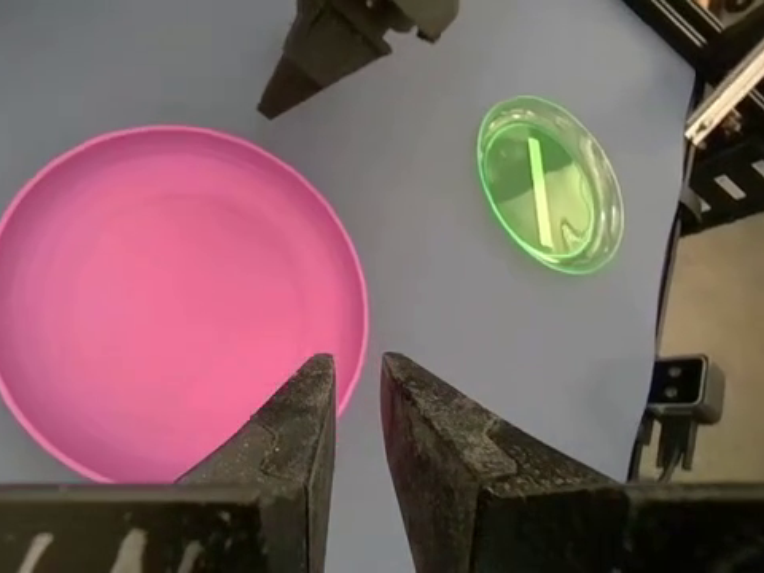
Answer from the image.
1. Could you check whether the pink plate at pixel (174, 285) is right or left of the gripper in this image?
left
2. is the robot's hand on the left or right of the green plate at pixel (548, 182) in this shot?
left
3. The green plate at pixel (548, 182) stays where it is. Does the pink plate at pixel (174, 285) need to move up or down in the image to get there?
up
4. So to get the green plate at pixel (548, 182) to the pink plate at pixel (174, 285), are we moving it closer to the camera or farther from the camera?
closer
